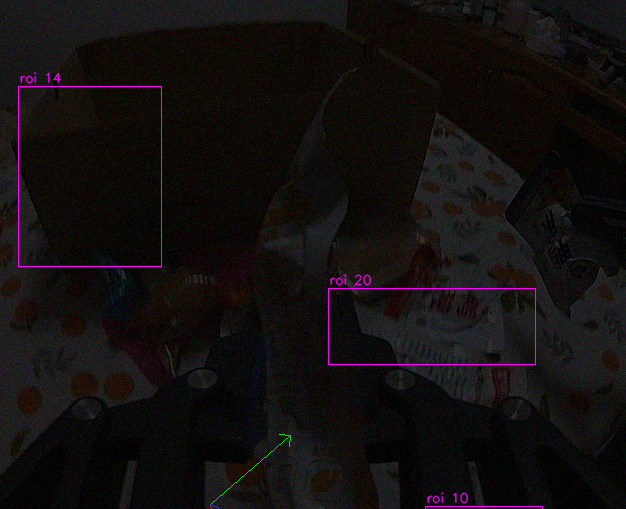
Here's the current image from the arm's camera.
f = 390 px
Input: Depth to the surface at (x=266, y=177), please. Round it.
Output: 26cm.
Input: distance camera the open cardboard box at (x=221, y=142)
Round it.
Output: 22cm.
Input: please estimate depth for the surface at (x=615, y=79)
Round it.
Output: 94cm.
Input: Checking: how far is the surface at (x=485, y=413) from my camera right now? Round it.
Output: 8cm.
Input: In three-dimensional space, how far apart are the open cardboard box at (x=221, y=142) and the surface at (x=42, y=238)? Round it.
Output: 20cm.
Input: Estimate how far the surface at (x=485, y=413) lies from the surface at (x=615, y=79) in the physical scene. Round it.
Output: 150cm.
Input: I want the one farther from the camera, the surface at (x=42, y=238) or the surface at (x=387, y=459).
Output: The surface at (x=42, y=238).
